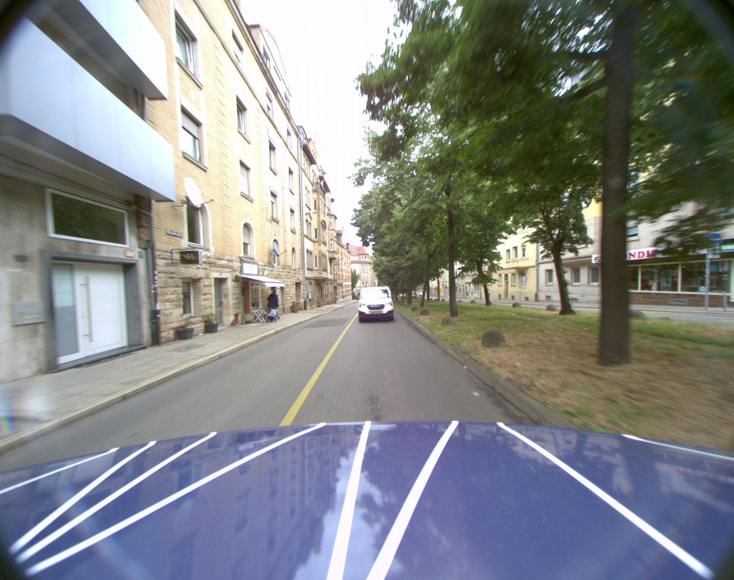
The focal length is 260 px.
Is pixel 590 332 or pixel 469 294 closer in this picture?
pixel 590 332

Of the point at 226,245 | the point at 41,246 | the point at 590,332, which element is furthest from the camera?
the point at 226,245

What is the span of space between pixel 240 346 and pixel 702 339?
12.1m

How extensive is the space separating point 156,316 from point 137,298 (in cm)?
73

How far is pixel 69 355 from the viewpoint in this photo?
5845mm

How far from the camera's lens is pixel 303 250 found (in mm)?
24420

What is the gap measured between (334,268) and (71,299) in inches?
1390

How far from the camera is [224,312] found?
11884 millimetres

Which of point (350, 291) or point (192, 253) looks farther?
point (350, 291)

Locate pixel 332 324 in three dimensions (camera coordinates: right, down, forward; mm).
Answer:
(-1900, 1665, 13396)

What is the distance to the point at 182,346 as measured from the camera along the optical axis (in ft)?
27.4

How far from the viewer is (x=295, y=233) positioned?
2221cm

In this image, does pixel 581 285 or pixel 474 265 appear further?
pixel 581 285

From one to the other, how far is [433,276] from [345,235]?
26794 millimetres

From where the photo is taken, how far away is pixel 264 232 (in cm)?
1595

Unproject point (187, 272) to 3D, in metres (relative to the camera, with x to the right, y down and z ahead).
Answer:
(-6.50, -0.72, 9.23)

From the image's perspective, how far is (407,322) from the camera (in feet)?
42.0

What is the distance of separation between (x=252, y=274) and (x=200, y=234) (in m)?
3.82

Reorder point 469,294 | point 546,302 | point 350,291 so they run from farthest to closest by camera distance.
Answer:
1. point 350,291
2. point 469,294
3. point 546,302

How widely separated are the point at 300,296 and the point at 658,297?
26.1 m

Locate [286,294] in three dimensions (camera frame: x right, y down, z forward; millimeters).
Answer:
(-6226, 151, 19516)

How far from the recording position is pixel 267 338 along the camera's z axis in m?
9.86

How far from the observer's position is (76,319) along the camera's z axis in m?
6.00
